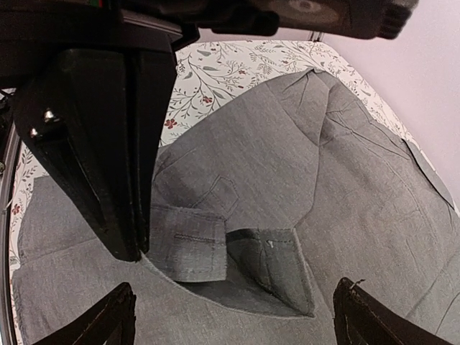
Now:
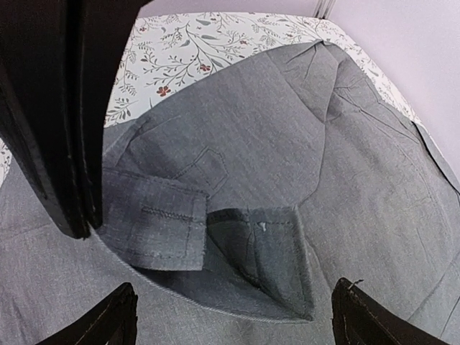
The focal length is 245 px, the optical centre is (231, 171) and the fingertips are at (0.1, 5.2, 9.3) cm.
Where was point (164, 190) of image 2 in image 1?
[190, 219]
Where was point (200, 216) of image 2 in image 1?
[220, 238]
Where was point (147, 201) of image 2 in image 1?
[178, 229]
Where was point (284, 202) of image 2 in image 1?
[286, 220]
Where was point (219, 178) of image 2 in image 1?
[232, 202]
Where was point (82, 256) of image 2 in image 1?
[104, 274]
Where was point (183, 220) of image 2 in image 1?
[208, 242]
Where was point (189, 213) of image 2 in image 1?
[212, 236]
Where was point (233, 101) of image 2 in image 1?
[240, 131]
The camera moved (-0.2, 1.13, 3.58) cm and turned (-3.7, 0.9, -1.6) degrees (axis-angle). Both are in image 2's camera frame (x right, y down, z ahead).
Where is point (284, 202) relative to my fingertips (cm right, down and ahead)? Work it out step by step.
In image 1: (286, 220)
Lens distortion: small
Without the rotation = (286, 220) rotated by (3.7, -0.9, 1.6) degrees = (280, 205)
Shift in x = 280 - 284 = -4 px, too small to triangulate
Estimated depth ≈ 24.5 cm
Right of the camera = (x - centre x) · depth / focal length = (284 - 231) · 24.5 / 245 = 5.3 cm
Down from the camera = (y - centre y) · depth / focal length = (202 - 171) · 24.5 / 245 = 3.1 cm
Offset = (right, down, depth) - fingertips = (5.3, 3.1, 24.5) - (0.1, 5.2, 9.3) = (5.2, -2.1, 15.2) cm
Between the fingers? no
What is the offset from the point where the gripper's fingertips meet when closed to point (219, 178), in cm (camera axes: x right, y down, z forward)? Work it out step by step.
In image 1: (232, 202)
Lens distortion: small
Without the rotation = (232, 202) rotated by (3.7, -0.9, 1.6) degrees = (228, 186)
Shift in x = 228 - 219 = 9 px, too small to triangulate
Estimated depth ≈ 24.0 cm
Right of the camera = (x - centre x) · depth / focal length = (219 - 231) · 24.0 / 245 = -1.2 cm
Down from the camera = (y - centre y) · depth / focal length = (178 - 171) · 24.0 / 245 = 0.7 cm
Offset = (right, down, depth) - fingertips = (-1.2, 0.7, 24.0) - (0.1, 5.2, 9.3) = (-1.3, -4.5, 14.7) cm
Between the fingers? no
